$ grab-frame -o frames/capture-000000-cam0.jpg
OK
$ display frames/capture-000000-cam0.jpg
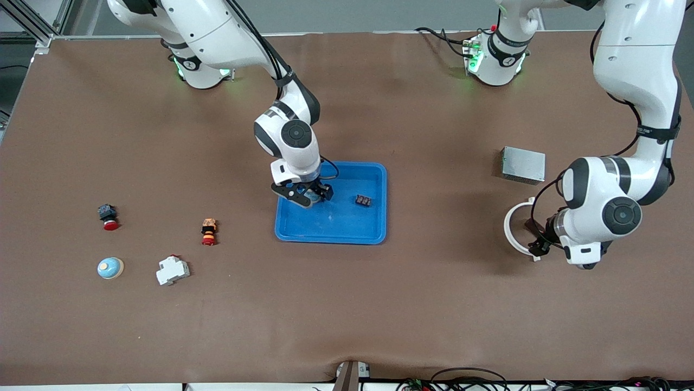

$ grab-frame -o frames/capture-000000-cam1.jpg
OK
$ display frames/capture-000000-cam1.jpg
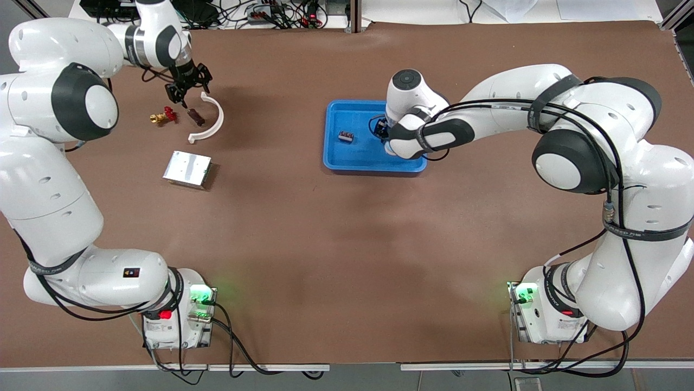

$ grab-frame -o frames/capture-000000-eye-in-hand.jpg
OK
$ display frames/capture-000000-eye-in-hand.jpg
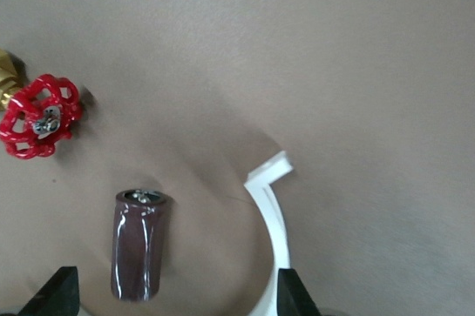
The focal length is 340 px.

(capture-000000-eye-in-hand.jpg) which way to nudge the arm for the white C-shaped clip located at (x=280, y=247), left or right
right

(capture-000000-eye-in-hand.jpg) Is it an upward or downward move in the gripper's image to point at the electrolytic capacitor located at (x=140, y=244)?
up

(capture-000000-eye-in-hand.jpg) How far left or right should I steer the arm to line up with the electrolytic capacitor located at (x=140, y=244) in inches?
left 0.9

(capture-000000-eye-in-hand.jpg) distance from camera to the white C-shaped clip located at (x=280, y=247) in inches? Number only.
7.1

